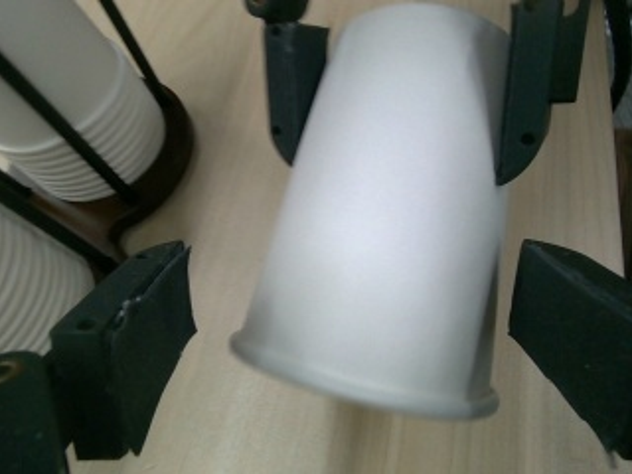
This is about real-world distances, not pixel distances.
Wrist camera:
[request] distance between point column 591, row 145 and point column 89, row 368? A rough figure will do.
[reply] 231 mm
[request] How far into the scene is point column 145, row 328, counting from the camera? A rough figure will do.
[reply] 75 mm
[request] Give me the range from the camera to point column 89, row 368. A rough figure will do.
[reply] 64 mm
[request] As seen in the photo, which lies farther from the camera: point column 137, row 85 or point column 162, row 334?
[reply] Point column 137, row 85
